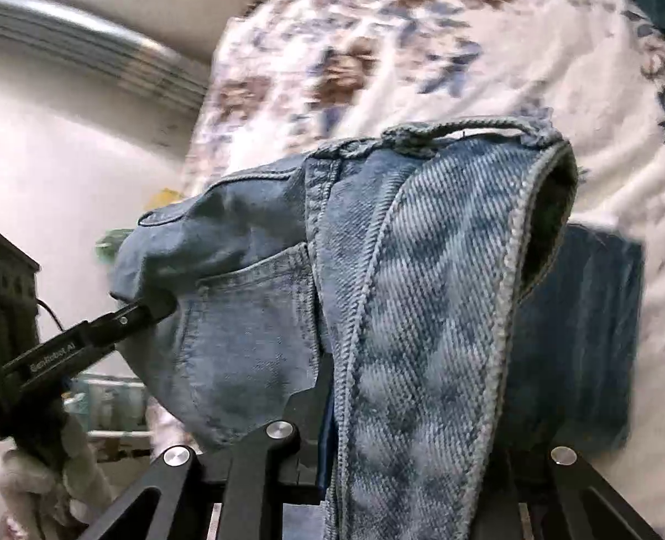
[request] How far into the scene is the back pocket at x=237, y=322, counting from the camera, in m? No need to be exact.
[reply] It's about 0.19 m away.
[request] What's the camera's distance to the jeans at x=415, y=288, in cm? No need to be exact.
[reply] 7 cm, roughly.
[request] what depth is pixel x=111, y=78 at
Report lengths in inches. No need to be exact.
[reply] I'd say 57 in.
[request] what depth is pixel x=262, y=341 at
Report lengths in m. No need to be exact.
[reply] About 0.17 m.
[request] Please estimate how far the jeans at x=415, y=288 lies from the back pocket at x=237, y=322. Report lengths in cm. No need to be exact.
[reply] roughly 14 cm
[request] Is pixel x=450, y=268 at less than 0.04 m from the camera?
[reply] no
